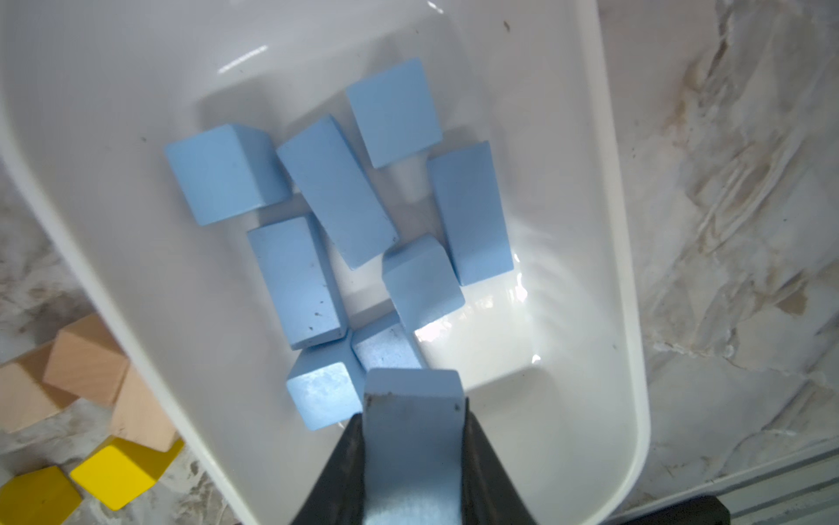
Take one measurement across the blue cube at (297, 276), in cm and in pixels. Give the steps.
True size ~ 5.8 cm
Edges: (279, 222), (319, 343)
Size in pixels = sqrt((319 - 279)**2 + (343 - 222)**2) = 127 px
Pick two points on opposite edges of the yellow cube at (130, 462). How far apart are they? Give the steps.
True size ~ 3.2 cm
Edges: (107, 438), (152, 486)
Size in pixels = sqrt((152 - 107)**2 + (486 - 438)**2) = 66 px
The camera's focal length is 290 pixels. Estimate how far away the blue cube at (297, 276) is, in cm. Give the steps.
Distance from the camera = focal length * true size / size in pixels = 290 * 5.8 / 127 = 13.2 cm
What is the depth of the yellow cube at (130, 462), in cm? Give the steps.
Distance from the camera = focal length * true size / size in pixels = 290 * 3.2 / 66 = 14.1 cm
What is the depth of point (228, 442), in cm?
11.2
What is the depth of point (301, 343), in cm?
14.7
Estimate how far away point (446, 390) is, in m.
0.082
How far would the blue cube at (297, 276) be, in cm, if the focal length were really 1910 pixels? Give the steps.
Distance from the camera = focal length * true size / size in pixels = 1910 * 5.8 / 127 = 87.2 cm
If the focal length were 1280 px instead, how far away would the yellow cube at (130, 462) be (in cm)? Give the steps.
Distance from the camera = focal length * true size / size in pixels = 1280 * 3.2 / 66 = 62.1 cm
